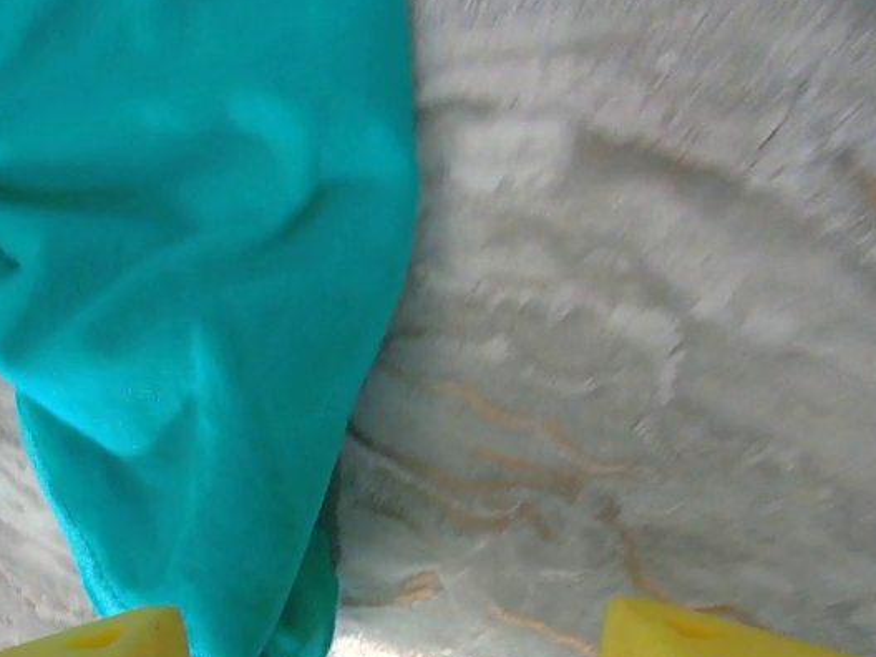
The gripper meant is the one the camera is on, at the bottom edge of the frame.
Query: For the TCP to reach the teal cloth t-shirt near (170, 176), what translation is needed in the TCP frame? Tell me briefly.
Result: Estimate: 4.5 cm left, 5.5 cm up and 6.7 cm forward.
